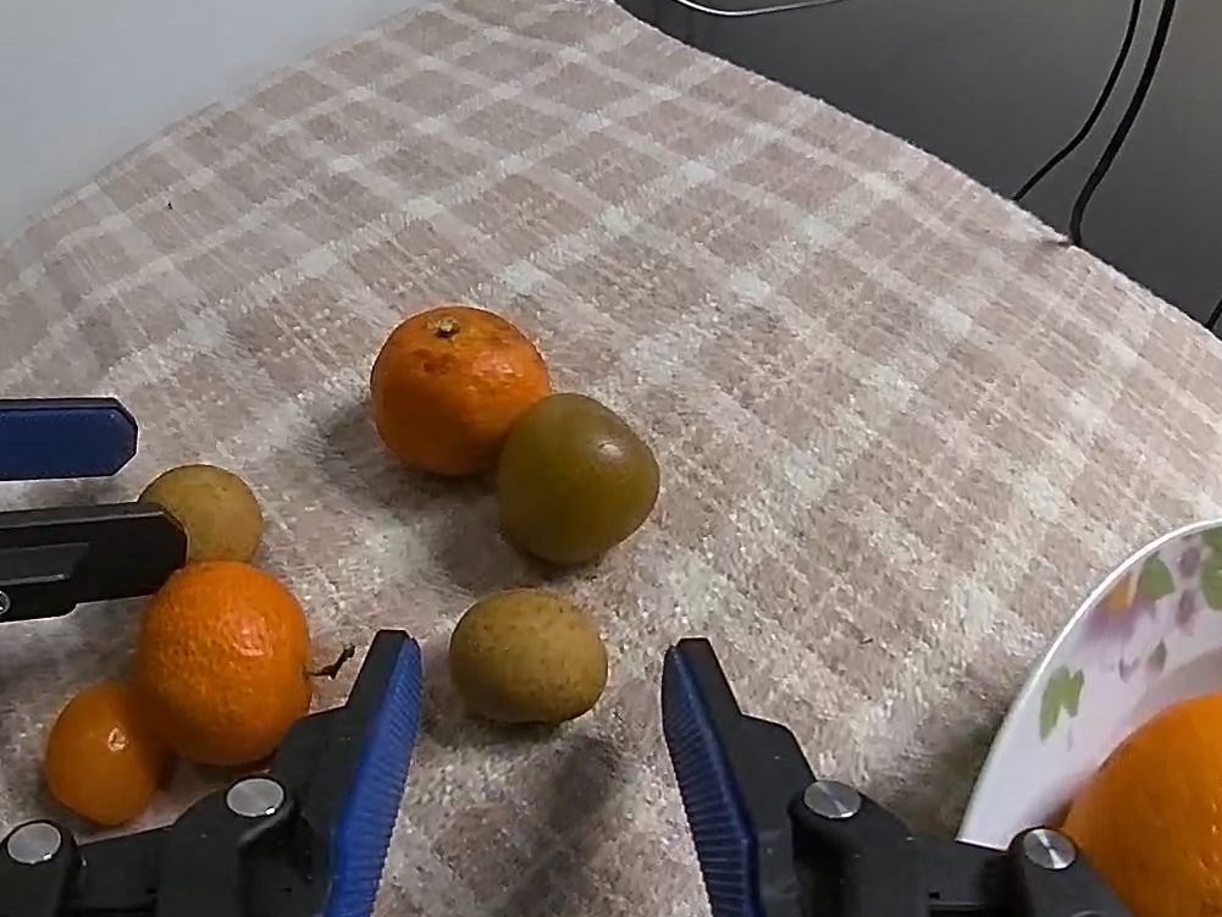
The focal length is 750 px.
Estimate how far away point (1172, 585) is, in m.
0.106
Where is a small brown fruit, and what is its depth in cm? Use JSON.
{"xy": [527, 674], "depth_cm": 12.3}
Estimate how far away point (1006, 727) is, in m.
0.094
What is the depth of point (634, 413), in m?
0.178
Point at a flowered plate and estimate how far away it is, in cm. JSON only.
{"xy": [1175, 598], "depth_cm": 10.6}
